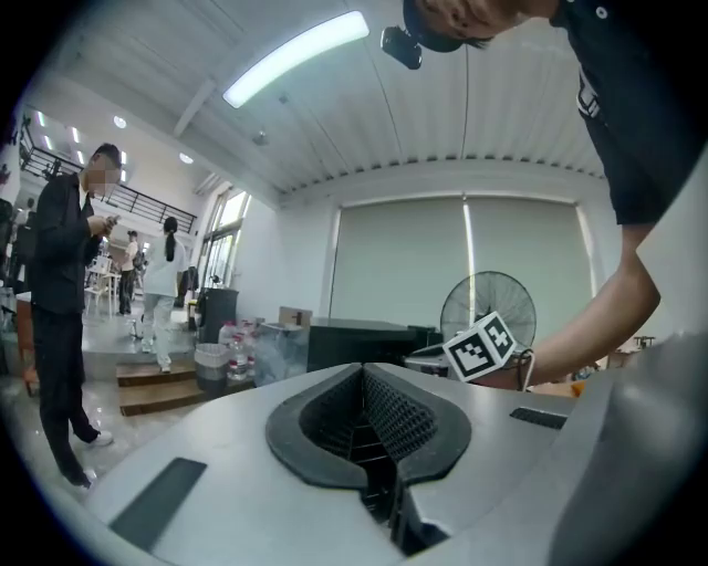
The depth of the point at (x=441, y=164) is 1.73 metres.
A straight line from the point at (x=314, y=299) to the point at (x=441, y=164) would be 2.41 metres long.
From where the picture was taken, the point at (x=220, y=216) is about 4.62 metres away.
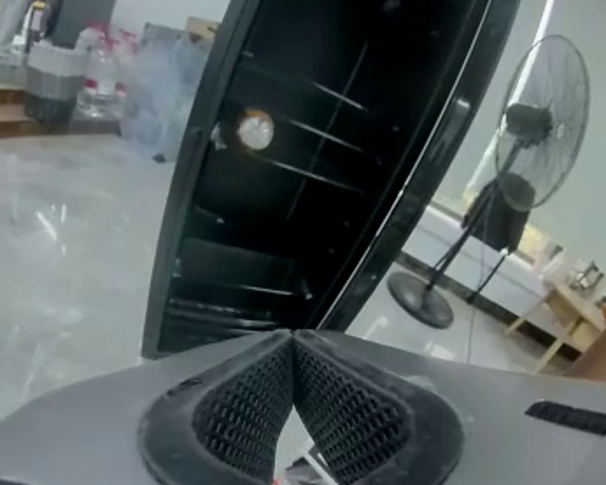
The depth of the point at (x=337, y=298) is 0.57 metres.
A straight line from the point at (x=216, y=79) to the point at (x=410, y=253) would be 1.56 metres long.
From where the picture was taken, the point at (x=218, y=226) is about 0.67 metres away.
